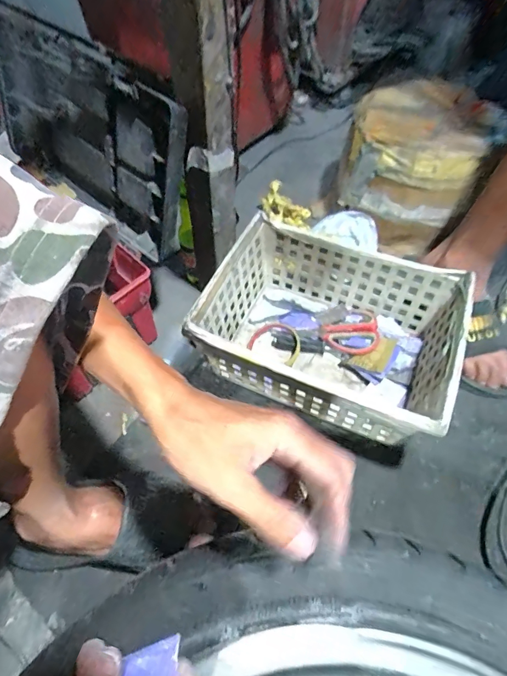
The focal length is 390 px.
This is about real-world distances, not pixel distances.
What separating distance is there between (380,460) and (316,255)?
12.60 inches

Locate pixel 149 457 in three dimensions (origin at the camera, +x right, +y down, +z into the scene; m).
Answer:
(-0.149, 0.172, 0.564)

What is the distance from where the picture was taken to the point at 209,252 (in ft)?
2.09

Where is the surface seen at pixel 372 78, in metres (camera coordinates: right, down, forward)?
(0.302, -0.658, 0.995)

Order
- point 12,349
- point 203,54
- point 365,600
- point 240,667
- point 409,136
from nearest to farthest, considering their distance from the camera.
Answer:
1. point 12,349
2. point 240,667
3. point 365,600
4. point 203,54
5. point 409,136

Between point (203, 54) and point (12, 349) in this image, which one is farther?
point (203, 54)

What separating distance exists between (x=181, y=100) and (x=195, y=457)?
0.42m

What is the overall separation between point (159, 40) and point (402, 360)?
522 mm

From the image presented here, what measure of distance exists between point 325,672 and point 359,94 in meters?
1.21

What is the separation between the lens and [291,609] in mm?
284

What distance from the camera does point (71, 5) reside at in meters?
0.57

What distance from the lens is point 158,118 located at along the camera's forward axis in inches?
17.52

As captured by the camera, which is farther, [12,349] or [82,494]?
[82,494]

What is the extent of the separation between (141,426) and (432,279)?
1.558ft

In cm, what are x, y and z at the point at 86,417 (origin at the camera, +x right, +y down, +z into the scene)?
(-26.0, 12.4, 61.3)

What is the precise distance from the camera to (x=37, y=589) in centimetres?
47.1

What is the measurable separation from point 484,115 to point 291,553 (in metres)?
0.74

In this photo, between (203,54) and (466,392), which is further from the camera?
(466,392)

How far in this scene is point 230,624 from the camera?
0.28m

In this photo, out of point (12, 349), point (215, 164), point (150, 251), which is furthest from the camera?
point (150, 251)

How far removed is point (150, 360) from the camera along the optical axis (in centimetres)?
28.4

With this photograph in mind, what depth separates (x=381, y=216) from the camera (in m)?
0.72

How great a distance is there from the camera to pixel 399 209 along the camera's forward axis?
0.69 meters
